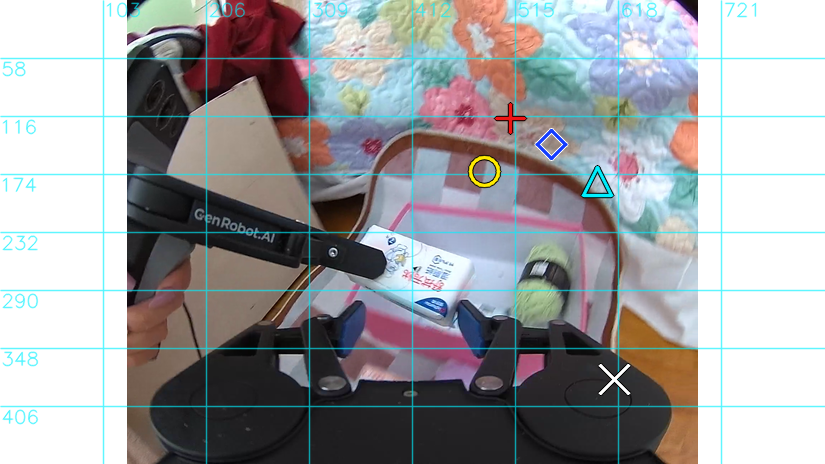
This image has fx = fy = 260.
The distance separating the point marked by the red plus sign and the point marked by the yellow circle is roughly 12 cm.
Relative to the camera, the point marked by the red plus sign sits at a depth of 36 cm.
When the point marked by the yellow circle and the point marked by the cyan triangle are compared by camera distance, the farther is the point marked by the yellow circle.
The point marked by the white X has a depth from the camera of 5 cm.
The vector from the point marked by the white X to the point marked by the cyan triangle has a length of 37 cm.
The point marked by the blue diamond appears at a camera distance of 35 cm.
